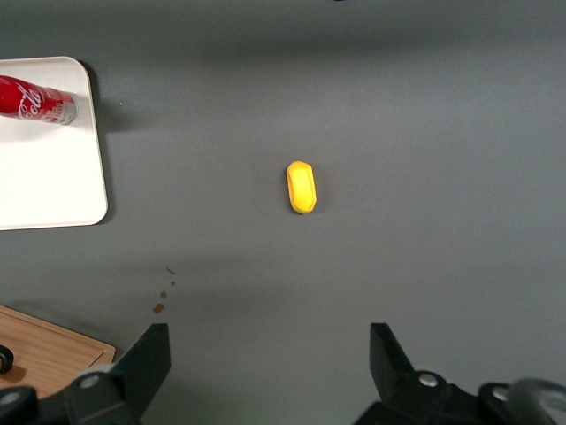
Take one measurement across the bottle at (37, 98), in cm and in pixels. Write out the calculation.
Real span ≈ 4.7 cm
Opposite edges: (34, 119), (40, 86)
Span in pixels = √((40 - 34)² + (119 - 86)²) = 34 px
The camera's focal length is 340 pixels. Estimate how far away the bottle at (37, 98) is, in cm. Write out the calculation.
Distance from the camera = focal length × real span / span in pixels = 340 × 4.7 / 34 = 47.0 cm
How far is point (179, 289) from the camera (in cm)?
59.5
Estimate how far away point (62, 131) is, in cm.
54.9
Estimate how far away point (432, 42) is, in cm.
53.2
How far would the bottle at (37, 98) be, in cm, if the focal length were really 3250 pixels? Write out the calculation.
Distance from the camera = focal length × real span / span in pixels = 3250 × 4.7 / 34 = 449.3 cm
